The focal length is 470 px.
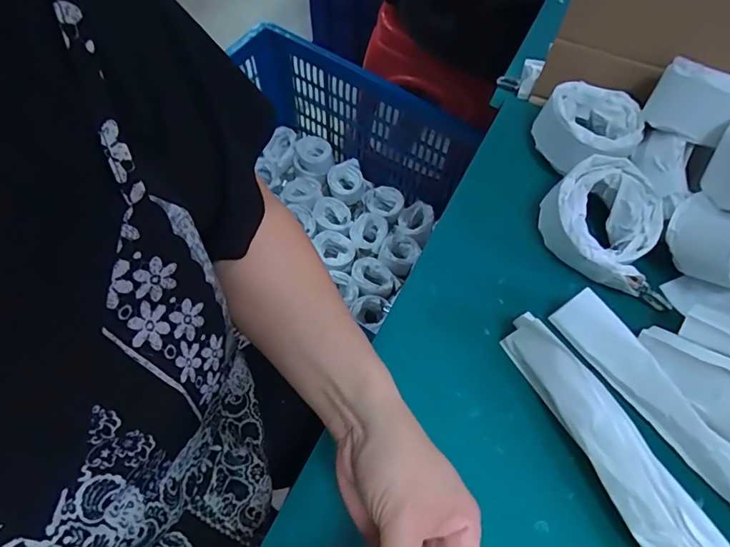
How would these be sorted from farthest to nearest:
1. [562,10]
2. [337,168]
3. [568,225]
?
[337,168]
[562,10]
[568,225]

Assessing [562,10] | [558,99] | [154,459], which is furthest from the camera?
[562,10]

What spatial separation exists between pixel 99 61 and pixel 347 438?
0.226 m

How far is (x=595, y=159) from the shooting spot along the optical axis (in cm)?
40.9

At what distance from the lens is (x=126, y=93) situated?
0.637 feet

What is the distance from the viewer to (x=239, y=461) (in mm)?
423

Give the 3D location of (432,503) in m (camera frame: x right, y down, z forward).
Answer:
(0.036, 0.123, 0.251)

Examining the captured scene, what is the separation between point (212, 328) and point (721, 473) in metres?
0.373

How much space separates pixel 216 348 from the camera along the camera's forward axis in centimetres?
30.2

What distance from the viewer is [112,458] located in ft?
0.804

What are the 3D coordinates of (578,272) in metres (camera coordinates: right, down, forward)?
(0.195, -0.001, 0.430)

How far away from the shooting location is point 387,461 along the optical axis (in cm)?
25.9

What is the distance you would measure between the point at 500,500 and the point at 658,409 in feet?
0.466

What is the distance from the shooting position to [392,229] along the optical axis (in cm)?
118.1

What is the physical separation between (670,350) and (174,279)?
367 millimetres

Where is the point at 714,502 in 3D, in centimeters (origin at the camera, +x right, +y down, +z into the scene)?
(26.2, 17.2, 35.2)

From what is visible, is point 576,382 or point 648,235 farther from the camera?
point 648,235

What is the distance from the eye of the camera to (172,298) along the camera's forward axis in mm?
252

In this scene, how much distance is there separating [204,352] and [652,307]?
37.7cm

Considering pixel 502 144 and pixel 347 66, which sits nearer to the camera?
pixel 502 144

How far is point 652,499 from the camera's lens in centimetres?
31.9

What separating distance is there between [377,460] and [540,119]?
378 millimetres

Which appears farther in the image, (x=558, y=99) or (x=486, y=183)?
(x=486, y=183)
